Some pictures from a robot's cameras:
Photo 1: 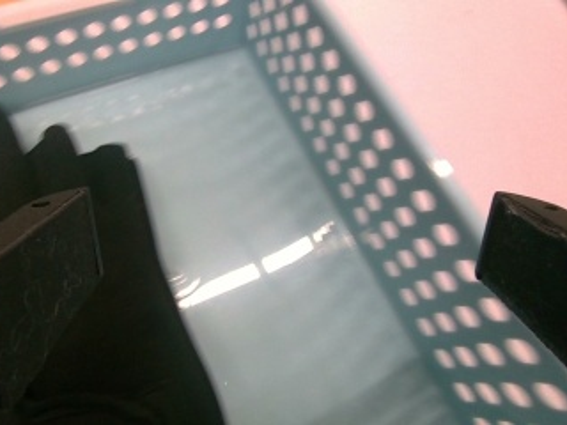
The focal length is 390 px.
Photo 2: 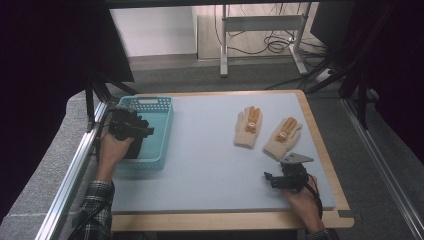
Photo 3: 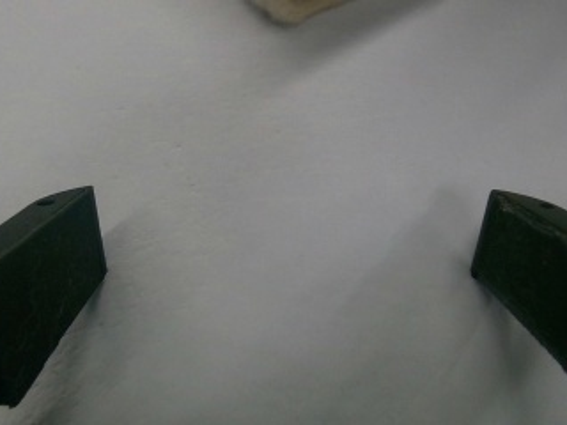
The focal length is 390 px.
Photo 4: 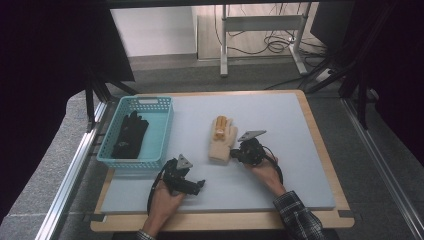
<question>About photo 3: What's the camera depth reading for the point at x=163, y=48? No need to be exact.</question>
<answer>125 millimetres</answer>
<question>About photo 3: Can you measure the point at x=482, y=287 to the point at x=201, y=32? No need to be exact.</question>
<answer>116 millimetres</answer>
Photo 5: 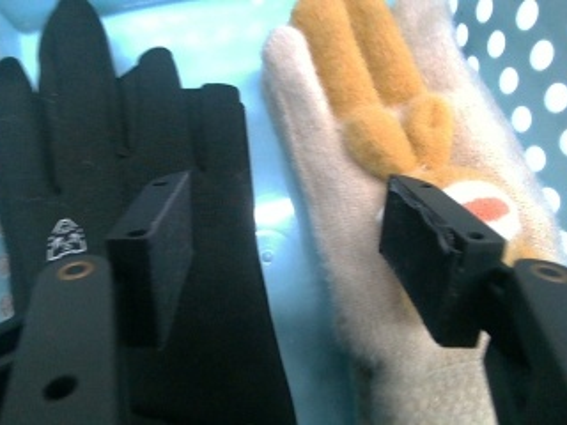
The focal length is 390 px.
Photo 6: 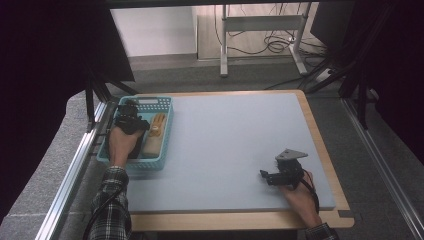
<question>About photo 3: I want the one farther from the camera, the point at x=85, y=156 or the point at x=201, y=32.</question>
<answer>the point at x=201, y=32</answer>
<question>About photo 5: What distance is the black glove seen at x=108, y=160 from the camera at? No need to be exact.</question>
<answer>131 millimetres</answer>
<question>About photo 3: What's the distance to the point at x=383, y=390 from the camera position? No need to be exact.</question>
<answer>89 millimetres</answer>
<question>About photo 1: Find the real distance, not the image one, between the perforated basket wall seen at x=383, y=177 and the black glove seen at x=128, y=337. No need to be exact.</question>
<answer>125 millimetres</answer>
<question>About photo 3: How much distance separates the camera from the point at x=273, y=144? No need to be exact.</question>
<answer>113 millimetres</answer>
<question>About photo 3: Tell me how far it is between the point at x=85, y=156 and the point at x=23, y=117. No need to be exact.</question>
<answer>25 millimetres</answer>
